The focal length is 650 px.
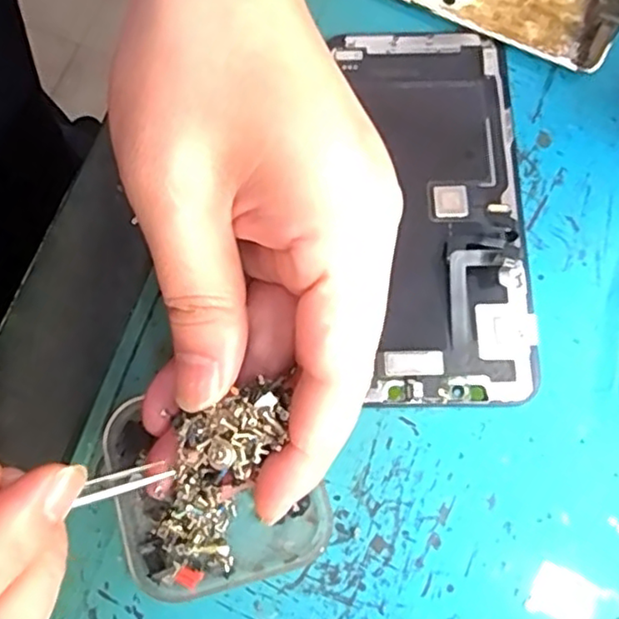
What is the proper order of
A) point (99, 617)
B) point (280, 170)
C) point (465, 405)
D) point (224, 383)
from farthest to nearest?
point (465, 405)
point (99, 617)
point (224, 383)
point (280, 170)

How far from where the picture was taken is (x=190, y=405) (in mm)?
168

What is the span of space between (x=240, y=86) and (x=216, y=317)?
56 mm

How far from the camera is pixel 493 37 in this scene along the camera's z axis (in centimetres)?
25.4

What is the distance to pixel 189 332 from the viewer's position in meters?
0.168

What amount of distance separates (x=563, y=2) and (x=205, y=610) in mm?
252

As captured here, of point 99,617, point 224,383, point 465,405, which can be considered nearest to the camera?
point 224,383

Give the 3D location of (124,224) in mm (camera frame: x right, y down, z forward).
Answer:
(-67, -30, 231)

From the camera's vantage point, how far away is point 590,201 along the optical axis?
24.3cm

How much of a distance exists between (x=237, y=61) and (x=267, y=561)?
0.472ft

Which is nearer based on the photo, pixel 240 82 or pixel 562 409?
pixel 240 82

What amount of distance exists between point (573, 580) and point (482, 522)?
0.103 feet

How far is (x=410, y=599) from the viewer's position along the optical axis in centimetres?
19.8

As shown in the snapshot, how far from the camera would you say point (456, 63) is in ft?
0.830

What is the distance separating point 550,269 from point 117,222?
0.154m

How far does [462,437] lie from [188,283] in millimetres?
108

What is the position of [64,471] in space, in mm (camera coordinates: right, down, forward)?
(-59, 39, 147)

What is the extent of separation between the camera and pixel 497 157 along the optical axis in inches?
9.58

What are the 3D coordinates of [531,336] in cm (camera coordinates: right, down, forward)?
(7.3, 1.0, 22.3)

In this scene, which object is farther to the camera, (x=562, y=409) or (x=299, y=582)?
(x=562, y=409)

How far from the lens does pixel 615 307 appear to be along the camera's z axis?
9.09 inches

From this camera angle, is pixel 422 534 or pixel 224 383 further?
pixel 422 534

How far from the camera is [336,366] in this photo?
0.510 ft
